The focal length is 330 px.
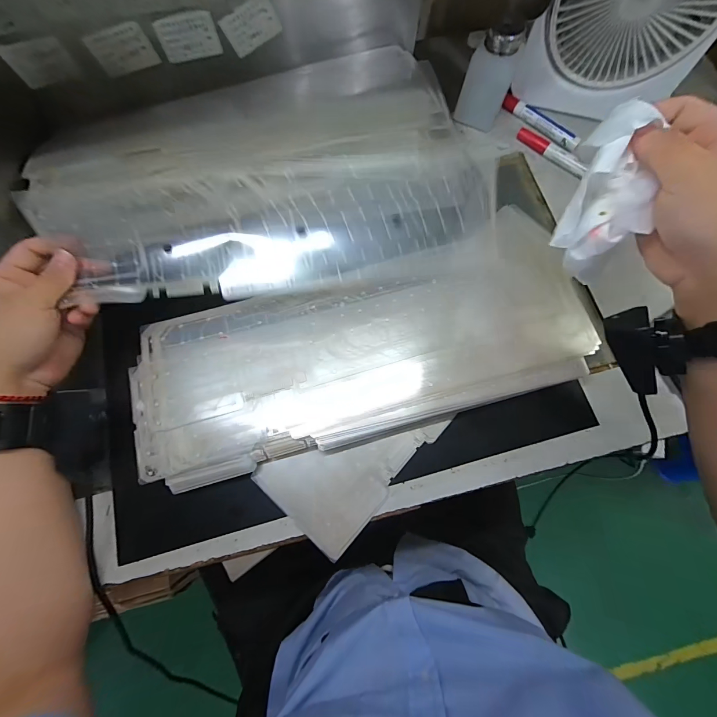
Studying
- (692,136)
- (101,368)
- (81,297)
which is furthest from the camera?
(101,368)

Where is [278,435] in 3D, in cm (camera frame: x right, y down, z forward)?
(-7.4, 7.1, 30.4)

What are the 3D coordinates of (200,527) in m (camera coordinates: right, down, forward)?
(-0.148, 0.158, 0.310)

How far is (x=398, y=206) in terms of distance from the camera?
0.323 metres

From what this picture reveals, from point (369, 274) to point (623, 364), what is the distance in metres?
0.235

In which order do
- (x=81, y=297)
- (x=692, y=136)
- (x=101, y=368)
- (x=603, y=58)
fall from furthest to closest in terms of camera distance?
(x=603, y=58)
(x=101, y=368)
(x=81, y=297)
(x=692, y=136)

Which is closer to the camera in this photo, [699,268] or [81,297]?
[699,268]

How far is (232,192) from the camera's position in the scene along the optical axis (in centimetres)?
30.3

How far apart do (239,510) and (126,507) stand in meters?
0.110

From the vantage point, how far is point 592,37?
385 mm

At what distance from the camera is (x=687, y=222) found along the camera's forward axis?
0.222 meters

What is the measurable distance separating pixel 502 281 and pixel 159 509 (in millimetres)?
407

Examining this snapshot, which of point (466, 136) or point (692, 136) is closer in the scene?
point (692, 136)

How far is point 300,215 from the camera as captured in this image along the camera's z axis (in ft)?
1.037

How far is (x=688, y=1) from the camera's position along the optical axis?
34.1 cm

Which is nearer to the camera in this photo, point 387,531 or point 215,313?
point 215,313

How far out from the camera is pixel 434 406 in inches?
12.37

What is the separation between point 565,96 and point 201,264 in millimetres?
512

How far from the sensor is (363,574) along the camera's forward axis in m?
0.440

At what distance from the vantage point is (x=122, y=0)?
1.025 feet

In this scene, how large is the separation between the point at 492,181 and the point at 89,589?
0.523 metres

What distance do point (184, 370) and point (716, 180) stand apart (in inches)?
16.87

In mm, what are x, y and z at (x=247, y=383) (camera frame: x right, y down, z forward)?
(-106, 24, 317)
